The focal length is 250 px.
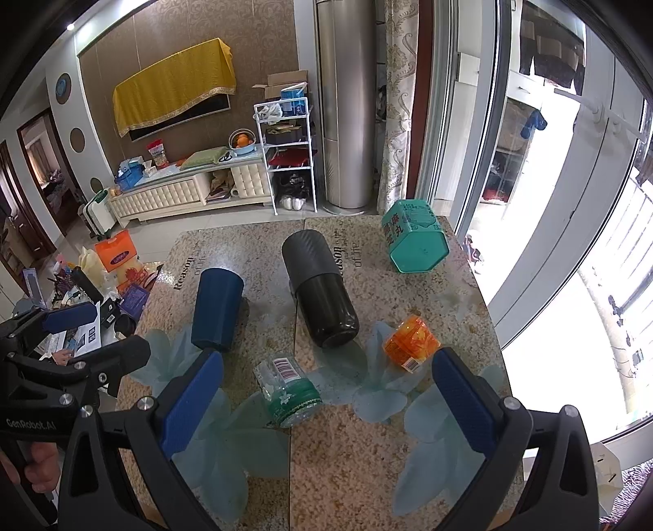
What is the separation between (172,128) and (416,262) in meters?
2.203

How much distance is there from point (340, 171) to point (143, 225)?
197.4 centimetres

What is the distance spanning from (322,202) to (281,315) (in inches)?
61.51

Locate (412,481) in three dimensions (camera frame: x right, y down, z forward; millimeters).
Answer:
(104, 253, 221)

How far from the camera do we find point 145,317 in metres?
0.393

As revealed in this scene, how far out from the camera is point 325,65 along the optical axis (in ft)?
3.419

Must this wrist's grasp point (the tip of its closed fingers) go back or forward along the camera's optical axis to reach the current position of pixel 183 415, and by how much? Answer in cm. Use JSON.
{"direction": "back", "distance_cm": 5.9}

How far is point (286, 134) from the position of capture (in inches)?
53.15

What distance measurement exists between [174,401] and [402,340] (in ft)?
0.872

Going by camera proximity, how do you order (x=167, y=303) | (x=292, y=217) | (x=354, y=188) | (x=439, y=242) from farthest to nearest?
(x=292, y=217) → (x=354, y=188) → (x=167, y=303) → (x=439, y=242)

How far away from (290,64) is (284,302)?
1756 millimetres

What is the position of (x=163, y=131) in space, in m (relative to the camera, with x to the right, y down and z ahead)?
(-1.417, -1.248, 1.519)

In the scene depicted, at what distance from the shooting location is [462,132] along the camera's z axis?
4.002ft

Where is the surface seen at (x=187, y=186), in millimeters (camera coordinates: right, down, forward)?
(-1138, -738, 1700)

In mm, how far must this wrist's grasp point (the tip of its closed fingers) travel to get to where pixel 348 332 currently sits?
190

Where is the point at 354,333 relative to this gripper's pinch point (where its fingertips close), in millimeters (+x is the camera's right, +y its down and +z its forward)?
(33, 37, 194)

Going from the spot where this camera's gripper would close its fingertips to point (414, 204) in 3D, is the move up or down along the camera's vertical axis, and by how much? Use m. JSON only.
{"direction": "up", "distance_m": 0.163}

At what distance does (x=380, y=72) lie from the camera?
1195 millimetres

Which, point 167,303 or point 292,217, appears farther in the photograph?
point 292,217

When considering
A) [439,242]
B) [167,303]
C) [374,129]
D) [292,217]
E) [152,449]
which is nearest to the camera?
[152,449]

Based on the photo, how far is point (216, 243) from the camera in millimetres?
514

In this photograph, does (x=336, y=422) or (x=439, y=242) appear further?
(x=439, y=242)

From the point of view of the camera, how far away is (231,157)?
5.302 feet

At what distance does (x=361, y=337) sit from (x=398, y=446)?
0.168 m

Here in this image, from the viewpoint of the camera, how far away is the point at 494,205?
1.622 m

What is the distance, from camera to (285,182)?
1759mm

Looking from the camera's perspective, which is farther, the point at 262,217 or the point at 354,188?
the point at 262,217
